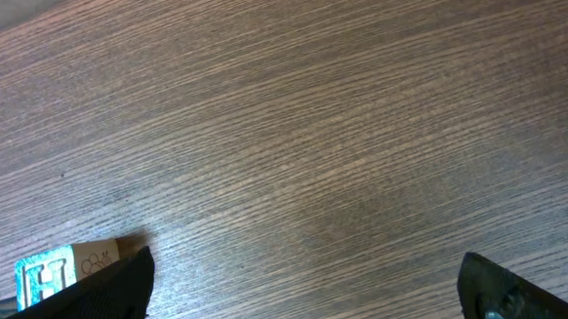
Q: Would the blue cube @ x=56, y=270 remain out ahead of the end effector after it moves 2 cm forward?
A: Yes
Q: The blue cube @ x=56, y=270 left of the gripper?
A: Yes
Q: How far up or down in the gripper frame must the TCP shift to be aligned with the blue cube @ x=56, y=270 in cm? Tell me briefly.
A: Approximately 3.9 cm down.
